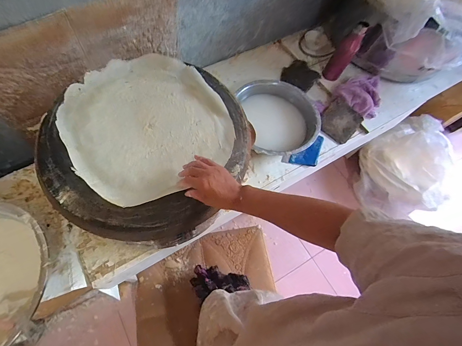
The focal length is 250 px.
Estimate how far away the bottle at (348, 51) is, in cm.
106.6
